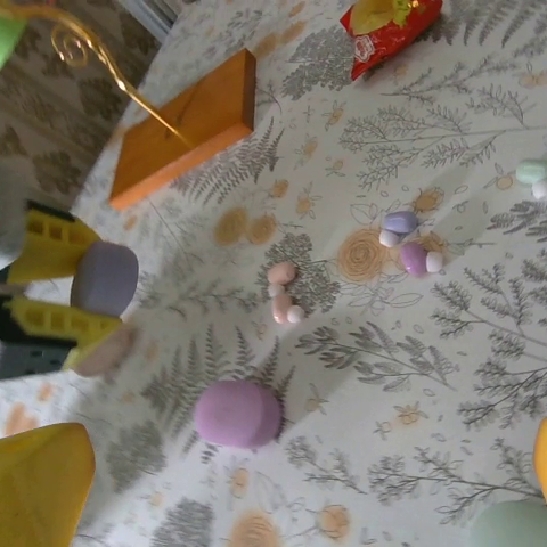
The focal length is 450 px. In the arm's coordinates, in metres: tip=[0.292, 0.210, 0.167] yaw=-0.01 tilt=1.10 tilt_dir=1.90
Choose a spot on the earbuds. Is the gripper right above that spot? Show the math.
Earbuds: at (283, 294)
Going straight down, the gripper lands at: (496, 498)
Offset right in the image ≈ -0.111 m
Offset up in the image ≈ 0.137 m
Image right, in the arm's axes = (cos(yaw), sin(yaw)) = (cos(-0.01), sin(-0.01)) = (1.000, -0.010)
Image up, in the arm's axes = (-sin(yaw), cos(yaw)) = (0.010, 1.000)
Move = offset right × image right + offset up × image up = -0.111 × (1.000, -0.010) + 0.137 × (0.010, 1.000) = (-0.110, 0.138) m
Target = tip + move = (0.292, 0.210) + (-0.110, 0.138) = (0.182, 0.348) m
Length of the move = √((-0.110)² + 0.138²) = 0.176 m
Lined up (within 0.02 m)? 0.176 ≥ 0.02, so no
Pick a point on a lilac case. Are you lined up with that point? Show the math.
Lilac case: at (107, 274)
Going straight down, the gripper lands at: (496, 498)
Offset right in the image ≈ -0.151 m
Offset up in the image ≈ 0.112 m
Image right, in the arm's axes = (cos(yaw), sin(yaw)) = (cos(-0.01), sin(-0.01)) = (1.000, -0.010)
Image up, in the arm's axes = (-sin(yaw), cos(yaw)) = (0.010, 1.000)
Move = offset right × image right + offset up × image up = -0.151 × (1.000, -0.010) + 0.112 × (0.010, 1.000) = (-0.150, 0.114) m
Target = tip + move = (0.292, 0.210) + (-0.150, 0.114) = (0.142, 0.324) m
Length of the move = √((-0.150)² + 0.114²) = 0.188 m
Lined up (within 0.02 m)? 0.188 ≥ 0.02, so no
